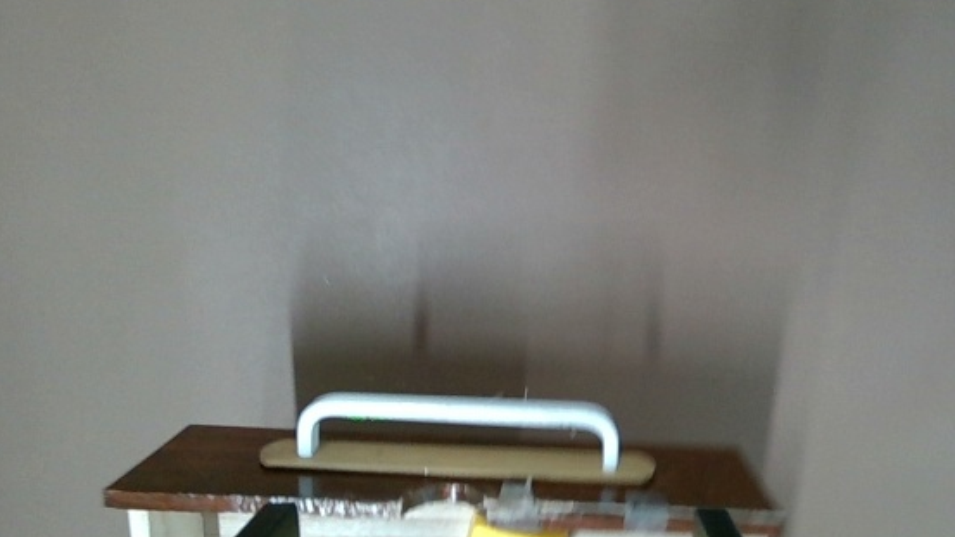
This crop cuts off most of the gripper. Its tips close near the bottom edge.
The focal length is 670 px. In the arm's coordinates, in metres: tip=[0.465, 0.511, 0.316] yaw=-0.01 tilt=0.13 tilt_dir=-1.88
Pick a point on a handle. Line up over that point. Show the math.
Handle: pixel (532, 415)
Going straight down, the gripper lands at: (544, 256)
Offset right in the picture ≈ -0.002 m
Offset up in the picture ≈ -0.059 m
Picture right, in the arm's axes = (cos(yaw), sin(yaw)) = (cos(-0.01), sin(-0.01)) = (1.000, -0.010)
Picture up, in the arm's axes = (-sin(yaw), cos(yaw)) = (0.010, 1.000)
Move = offset right · picture right + offset up · picture up = -0.002 · (1.000, -0.010) + (-0.059) · (0.010, 1.000) = (-0.003, -0.059) m
Goal = tip + move = (0.465, 0.511) + (-0.003, -0.059) = (0.462, 0.452) m
Distance to move = √((-0.003)² + (-0.059)²) = 0.059 m
Lined up already (within 0.02 m)? 0.059 ≥ 0.02, so no
